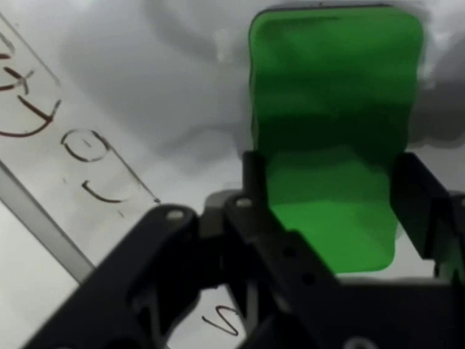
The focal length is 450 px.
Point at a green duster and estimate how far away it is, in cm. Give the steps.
Position in the image: (336, 73)
Opposite edges: (253, 139), (407, 139)
Span in the image = 407 − 253 = 154 px
Real span ≈ 5.6 cm
Distance = focal length × real span / span in the image = 450 × 5.6 / 154 = 16.4 cm
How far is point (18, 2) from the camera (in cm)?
17.0
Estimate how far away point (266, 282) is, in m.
0.09
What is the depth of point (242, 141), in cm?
18.5
